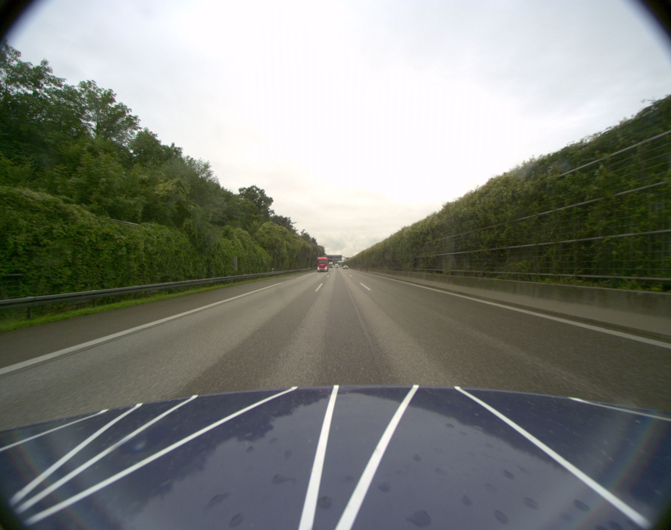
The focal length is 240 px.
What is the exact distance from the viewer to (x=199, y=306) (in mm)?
10429

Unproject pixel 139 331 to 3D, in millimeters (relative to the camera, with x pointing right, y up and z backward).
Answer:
(-5356, -1741, -6382)

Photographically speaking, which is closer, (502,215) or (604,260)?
(604,260)

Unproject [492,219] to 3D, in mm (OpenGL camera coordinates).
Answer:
(6417, 1969, -9705)

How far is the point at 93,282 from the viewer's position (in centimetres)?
1097

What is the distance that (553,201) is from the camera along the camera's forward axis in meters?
7.26

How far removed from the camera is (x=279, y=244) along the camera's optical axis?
38.5 metres

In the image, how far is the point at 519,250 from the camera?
351 inches

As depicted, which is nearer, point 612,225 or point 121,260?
point 612,225

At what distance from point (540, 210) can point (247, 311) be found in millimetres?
10877

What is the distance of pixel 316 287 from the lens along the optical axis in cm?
1795

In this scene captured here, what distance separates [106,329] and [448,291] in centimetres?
1383

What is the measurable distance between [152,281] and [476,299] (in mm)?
18037

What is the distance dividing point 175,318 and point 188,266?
11526 millimetres

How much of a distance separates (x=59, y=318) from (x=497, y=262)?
1668 cm

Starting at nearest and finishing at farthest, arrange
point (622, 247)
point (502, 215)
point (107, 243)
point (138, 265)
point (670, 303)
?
point (670, 303)
point (622, 247)
point (502, 215)
point (107, 243)
point (138, 265)

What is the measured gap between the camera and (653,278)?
17.3ft

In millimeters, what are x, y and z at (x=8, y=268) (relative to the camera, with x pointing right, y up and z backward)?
(-11381, -22, -8178)

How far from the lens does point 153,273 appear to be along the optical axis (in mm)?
14465

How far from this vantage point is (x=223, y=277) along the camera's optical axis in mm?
23111

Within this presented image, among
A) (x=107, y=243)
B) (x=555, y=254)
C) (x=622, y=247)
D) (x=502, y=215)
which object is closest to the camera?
(x=622, y=247)

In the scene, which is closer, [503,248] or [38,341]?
[38,341]

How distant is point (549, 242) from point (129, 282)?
19452 mm
